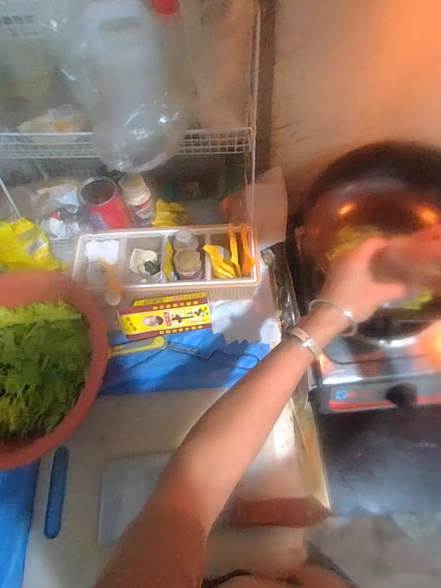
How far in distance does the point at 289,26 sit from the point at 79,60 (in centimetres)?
26.9

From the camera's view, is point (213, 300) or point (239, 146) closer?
point (239, 146)

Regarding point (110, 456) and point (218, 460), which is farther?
point (110, 456)

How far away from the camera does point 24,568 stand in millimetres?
438

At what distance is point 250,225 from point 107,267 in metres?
0.248

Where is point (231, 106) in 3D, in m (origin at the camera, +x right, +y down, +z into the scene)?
(0.015, -0.251, 0.447)

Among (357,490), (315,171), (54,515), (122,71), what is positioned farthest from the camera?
(315,171)

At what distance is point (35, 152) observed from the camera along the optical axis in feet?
1.673

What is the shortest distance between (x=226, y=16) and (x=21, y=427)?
591 millimetres

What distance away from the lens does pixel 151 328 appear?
550 mm

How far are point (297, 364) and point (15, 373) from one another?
419 mm

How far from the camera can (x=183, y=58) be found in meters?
0.396

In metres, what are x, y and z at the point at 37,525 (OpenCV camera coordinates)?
(-0.256, 0.324, 0.457)

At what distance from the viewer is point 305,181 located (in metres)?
0.681

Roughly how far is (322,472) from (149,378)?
0.361 m

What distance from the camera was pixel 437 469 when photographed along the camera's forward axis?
0.582 meters

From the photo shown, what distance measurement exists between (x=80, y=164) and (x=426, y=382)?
753mm

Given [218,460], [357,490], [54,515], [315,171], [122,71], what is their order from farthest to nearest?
[315,171], [357,490], [54,515], [122,71], [218,460]

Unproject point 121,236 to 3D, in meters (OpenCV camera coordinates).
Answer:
(-0.169, -0.098, 0.570)

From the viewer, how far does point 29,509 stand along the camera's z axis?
0.480 m

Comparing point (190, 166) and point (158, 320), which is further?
point (190, 166)

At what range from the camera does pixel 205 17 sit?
1.196 feet

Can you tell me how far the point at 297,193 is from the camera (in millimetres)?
693
